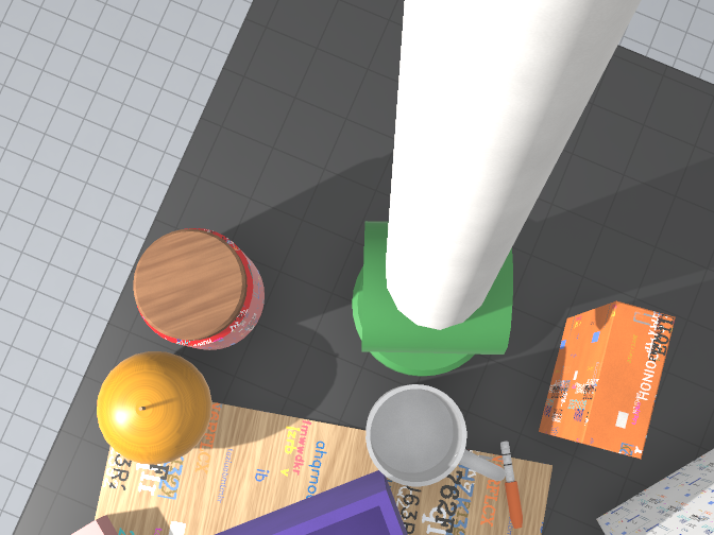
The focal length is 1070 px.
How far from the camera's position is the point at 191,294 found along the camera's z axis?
713 millimetres

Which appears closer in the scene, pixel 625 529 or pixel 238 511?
pixel 625 529

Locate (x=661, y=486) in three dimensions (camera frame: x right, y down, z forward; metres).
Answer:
(0.223, 0.161, 0.777)

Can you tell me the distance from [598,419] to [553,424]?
0.369 feet

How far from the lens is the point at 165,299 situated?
0.713 meters

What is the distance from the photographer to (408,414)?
79.9 cm

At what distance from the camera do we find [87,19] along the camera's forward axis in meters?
1.698

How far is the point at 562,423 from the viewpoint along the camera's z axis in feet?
2.346

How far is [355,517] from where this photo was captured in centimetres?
79.2

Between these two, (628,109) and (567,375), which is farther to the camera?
(628,109)

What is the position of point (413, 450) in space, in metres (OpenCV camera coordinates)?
(0.042, 0.136, 0.796)

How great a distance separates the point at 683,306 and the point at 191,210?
1.258 feet

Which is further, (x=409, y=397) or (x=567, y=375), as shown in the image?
(x=409, y=397)

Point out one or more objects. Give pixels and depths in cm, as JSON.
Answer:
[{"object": "plug", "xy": [511, 488], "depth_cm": 78.7}, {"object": "box", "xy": [608, 377], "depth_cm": 64.2}, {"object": "mug", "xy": [421, 437], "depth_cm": 79.7}, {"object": "jar", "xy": [198, 289], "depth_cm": 71.3}]

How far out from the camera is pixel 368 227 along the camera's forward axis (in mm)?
638

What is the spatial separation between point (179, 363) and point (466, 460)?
21.1cm

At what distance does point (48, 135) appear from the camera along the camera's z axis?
1.678 meters

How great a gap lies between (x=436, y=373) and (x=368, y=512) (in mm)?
116
